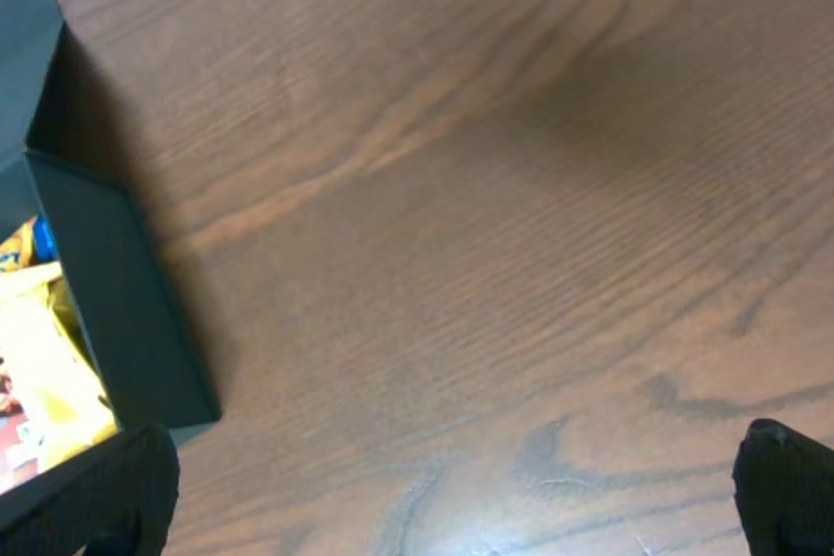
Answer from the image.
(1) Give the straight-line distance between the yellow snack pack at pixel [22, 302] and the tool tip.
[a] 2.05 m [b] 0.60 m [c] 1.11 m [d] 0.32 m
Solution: [d]
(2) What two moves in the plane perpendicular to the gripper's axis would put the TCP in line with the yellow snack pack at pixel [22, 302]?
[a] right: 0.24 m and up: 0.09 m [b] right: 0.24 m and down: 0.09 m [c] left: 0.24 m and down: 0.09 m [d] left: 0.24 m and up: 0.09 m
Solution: [c]
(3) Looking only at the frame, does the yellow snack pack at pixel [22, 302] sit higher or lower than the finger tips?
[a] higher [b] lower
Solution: [a]
